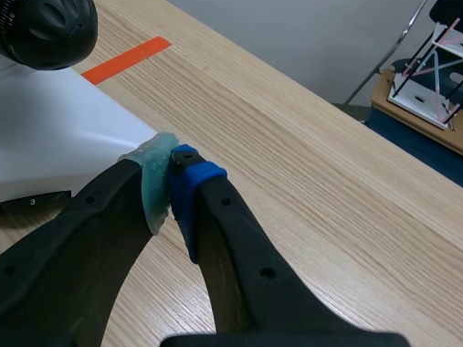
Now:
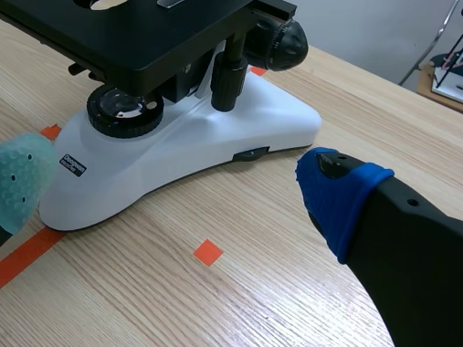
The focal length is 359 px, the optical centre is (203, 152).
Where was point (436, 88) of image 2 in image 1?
[392, 97]
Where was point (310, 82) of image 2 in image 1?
[197, 84]
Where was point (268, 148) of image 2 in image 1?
[68, 193]
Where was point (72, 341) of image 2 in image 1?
out of view
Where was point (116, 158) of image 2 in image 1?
out of view
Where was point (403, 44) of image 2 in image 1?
[366, 43]
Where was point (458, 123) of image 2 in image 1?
[390, 160]
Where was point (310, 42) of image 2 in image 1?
[266, 31]
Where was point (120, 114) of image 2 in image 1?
out of view
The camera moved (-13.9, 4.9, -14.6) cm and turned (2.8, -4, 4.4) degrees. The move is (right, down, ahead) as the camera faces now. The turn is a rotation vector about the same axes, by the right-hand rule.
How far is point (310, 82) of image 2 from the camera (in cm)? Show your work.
Match in image 1: (197, 84)
Lens distortion: small
Without the rotation = (197, 84) rotated by (-2.8, 4, -4.4) degrees = (218, 102)
Disparity in x = 218 − 310 = -92 px
Pixels from centre = 218 − 203 = 15 px
Depth = (focal length × move right − pixels from centre × move ahead) ÷ disparity = (359 × (-13.9) − 15 × (-14.6)) ÷ (-92) = (-4990.1 − (-219)) ÷ (-92) = -4771.1 ÷ (-92) = 51.9 cm
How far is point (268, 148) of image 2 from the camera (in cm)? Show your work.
Match in image 1: (68, 193)
Lens distortion: small
Without the rotation = (68, 193) rotated by (-2.8, 4, -4.4) degrees = (99, 219)
Disparity in x = 99 − 268 = -169 px
Pixels from centre = 99 − 203 = -104 px
Depth = (focal length × move right − pixels from centre × move ahead) ÷ disparity = (359 × (-13.9) − (-104) × (-14.6)) ÷ (-169) = (-4990.1 − 1518.4) ÷ (-169) = -6508.5 ÷ (-169) = 38.5 cm
